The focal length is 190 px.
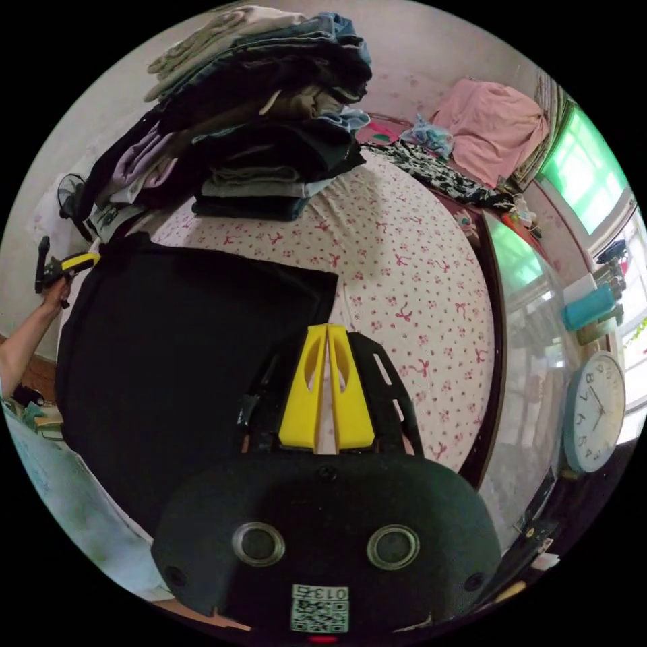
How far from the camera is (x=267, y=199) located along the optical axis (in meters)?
0.276

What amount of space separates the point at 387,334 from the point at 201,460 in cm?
30.0

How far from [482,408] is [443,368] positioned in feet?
0.329

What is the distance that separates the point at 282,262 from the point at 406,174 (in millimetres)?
461

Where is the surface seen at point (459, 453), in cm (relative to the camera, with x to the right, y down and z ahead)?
(19.2, 17.8, 18.9)

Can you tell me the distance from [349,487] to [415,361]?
22.2 centimetres

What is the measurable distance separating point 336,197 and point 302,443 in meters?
0.412

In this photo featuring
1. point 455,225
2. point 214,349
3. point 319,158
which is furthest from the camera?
point 455,225

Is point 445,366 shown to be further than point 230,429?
Yes

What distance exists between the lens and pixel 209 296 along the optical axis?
0.821 ft

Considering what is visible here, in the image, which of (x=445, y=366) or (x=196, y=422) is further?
(x=445, y=366)

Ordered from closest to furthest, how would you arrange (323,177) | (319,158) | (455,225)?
(319,158) → (323,177) → (455,225)

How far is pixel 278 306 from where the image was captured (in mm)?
248

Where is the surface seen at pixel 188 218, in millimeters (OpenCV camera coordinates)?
(-303, -243, 314)

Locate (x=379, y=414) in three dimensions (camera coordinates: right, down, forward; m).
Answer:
(0.021, 0.033, 0.066)

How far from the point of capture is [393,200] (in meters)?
0.341

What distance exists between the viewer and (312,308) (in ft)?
0.815

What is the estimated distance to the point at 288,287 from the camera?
25.6cm

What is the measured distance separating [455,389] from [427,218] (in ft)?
1.119

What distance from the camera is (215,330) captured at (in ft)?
0.768

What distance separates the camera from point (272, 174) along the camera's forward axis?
23.5 cm

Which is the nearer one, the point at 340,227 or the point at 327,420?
the point at 327,420

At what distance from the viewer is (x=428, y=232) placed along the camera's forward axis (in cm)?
31.2
